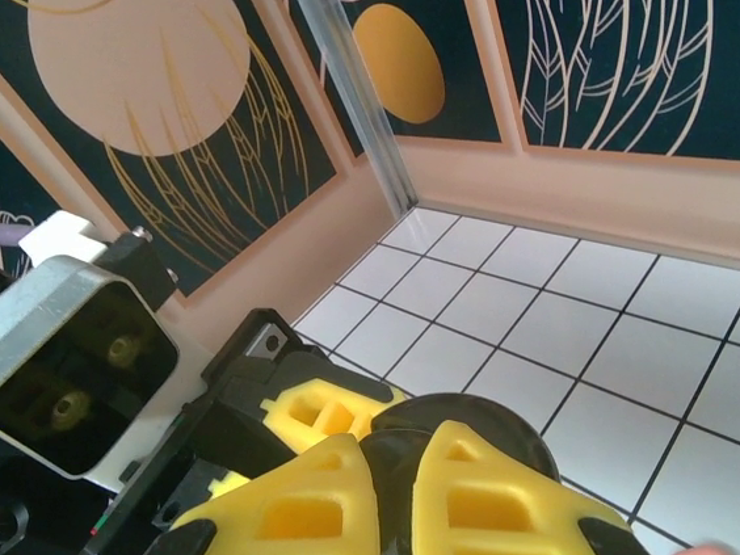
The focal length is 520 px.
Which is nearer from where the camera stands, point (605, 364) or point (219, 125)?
point (605, 364)

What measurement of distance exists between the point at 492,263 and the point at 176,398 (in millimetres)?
581

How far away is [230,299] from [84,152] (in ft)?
0.90

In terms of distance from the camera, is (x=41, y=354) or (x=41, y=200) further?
(x=41, y=200)

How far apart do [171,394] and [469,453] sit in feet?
0.40

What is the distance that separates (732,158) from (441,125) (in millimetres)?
383

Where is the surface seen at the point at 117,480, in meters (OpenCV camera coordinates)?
(-0.078, 0.063, 0.161)

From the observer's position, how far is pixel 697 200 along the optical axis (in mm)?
558

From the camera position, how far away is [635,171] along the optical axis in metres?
0.59

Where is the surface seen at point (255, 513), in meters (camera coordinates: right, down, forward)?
(-0.015, 0.030, 0.067)

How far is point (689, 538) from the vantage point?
1.261 feet

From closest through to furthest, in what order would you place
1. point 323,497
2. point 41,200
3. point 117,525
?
point 323,497, point 117,525, point 41,200

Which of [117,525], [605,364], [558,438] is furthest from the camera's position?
[605,364]

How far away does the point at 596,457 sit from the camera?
45.7cm

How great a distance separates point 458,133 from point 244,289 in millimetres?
392

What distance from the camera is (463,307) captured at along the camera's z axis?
0.66 metres

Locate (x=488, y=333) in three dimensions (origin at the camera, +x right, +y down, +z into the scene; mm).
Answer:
(141, 67, 613)

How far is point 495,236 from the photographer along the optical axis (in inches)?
29.17

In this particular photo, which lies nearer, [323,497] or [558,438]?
[323,497]

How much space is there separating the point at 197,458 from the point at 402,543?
0.09m

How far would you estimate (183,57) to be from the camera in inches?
25.74

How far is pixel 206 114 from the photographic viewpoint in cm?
69.0

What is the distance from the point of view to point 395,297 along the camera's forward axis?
0.73m
